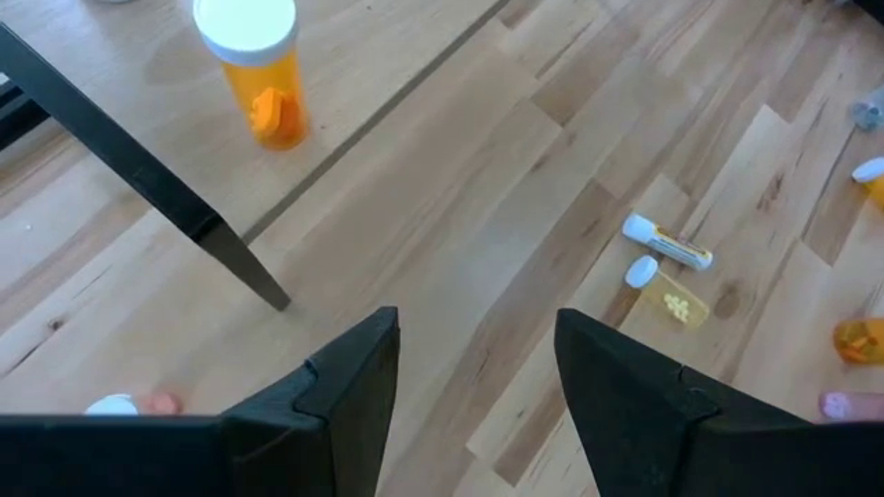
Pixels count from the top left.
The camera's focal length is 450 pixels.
Operator: Pulling the orange bottle located at 246,26 toward the side edge of the photo it's closest to: right or left?
Robot: left
Operator: On a slide of this picture viewed from its printed side, which way from the small white bottle located at 642,232 is the orange bottle located at 246,26, right or left?
Robot: left
